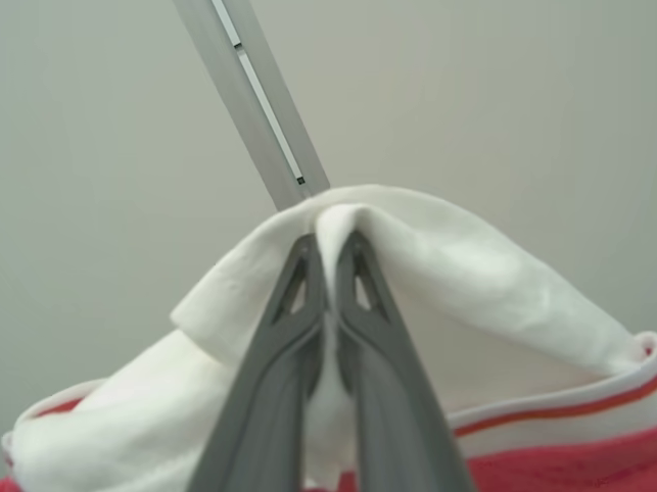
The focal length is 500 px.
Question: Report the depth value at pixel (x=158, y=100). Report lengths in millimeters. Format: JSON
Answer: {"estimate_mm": 530}

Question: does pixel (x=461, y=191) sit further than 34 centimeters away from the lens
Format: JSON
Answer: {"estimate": true}

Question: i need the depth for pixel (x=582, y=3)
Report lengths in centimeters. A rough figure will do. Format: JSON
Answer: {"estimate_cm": 45}

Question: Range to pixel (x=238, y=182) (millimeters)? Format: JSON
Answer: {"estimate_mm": 562}

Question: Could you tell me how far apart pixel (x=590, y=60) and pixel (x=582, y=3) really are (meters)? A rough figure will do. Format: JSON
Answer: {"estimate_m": 0.05}

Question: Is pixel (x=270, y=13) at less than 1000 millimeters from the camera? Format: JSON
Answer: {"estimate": true}

